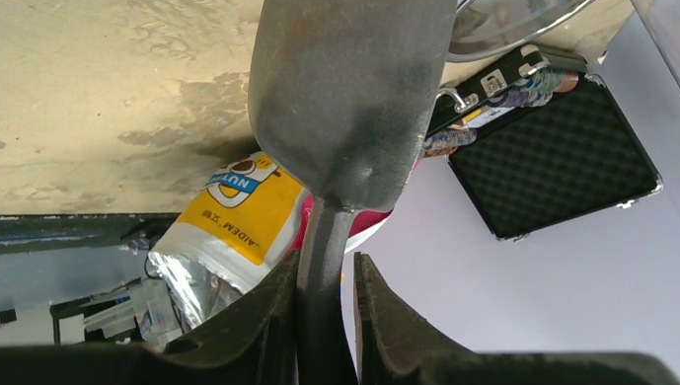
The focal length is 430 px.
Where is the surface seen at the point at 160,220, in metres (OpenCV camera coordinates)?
(-0.276, 0.043, 0.662)

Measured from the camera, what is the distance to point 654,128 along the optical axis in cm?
67.3

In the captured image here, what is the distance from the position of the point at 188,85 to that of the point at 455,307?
72.8cm

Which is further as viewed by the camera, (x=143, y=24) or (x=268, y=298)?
(x=143, y=24)

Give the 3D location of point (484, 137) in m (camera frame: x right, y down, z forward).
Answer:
(0.269, -0.102, 0.779)

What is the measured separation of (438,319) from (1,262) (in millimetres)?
742

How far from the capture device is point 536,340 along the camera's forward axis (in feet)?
2.695

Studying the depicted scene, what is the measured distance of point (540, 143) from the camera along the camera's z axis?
71.8 centimetres

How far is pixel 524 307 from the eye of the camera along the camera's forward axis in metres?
0.830

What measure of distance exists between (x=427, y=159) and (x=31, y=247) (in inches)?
27.06

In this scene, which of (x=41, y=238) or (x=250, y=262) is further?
(x=41, y=238)

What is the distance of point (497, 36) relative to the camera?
0.325m

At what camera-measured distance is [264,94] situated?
107 mm

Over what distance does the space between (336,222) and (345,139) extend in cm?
2.2

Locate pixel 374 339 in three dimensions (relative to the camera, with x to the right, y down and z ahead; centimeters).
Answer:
(0.6, 2.5, 7.2)

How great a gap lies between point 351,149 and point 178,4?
0.187 meters

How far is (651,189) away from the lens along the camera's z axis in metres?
0.635

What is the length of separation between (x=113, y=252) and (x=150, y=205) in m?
0.224

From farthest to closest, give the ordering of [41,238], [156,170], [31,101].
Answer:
[41,238] > [156,170] > [31,101]

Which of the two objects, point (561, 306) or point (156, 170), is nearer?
point (156, 170)

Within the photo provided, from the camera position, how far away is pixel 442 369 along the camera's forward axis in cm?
3.2

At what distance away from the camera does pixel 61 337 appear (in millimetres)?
2384

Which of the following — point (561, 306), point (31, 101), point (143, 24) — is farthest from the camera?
point (561, 306)
